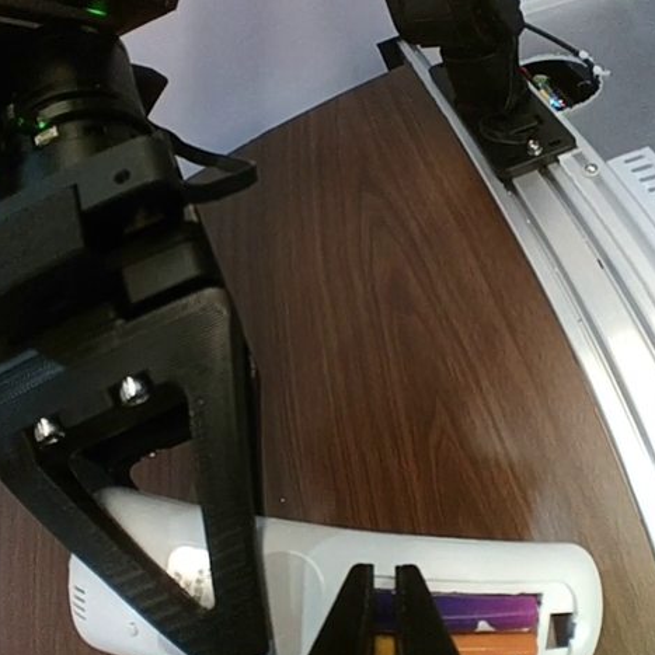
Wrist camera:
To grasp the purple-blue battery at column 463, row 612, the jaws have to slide right.
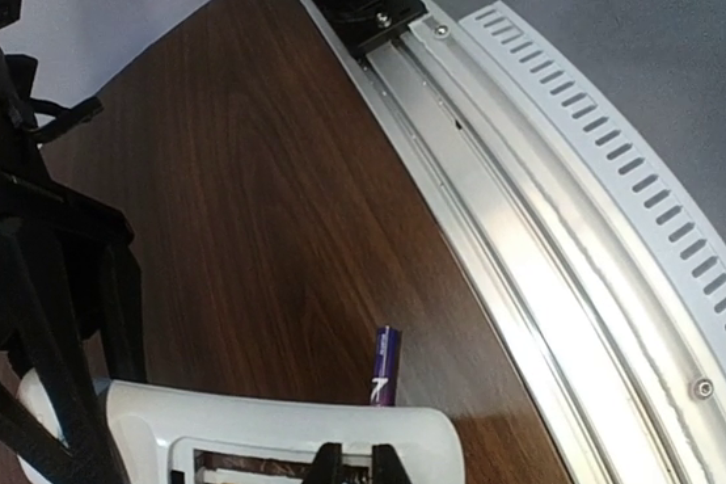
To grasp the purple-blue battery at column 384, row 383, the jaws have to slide right.
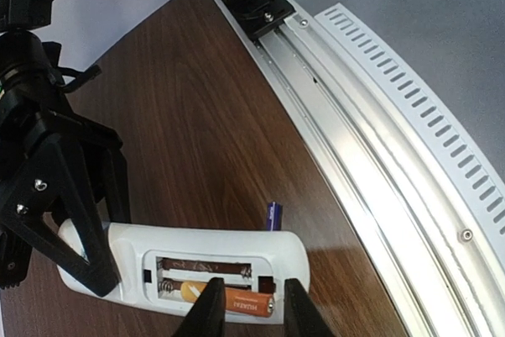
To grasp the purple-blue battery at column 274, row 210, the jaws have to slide right.
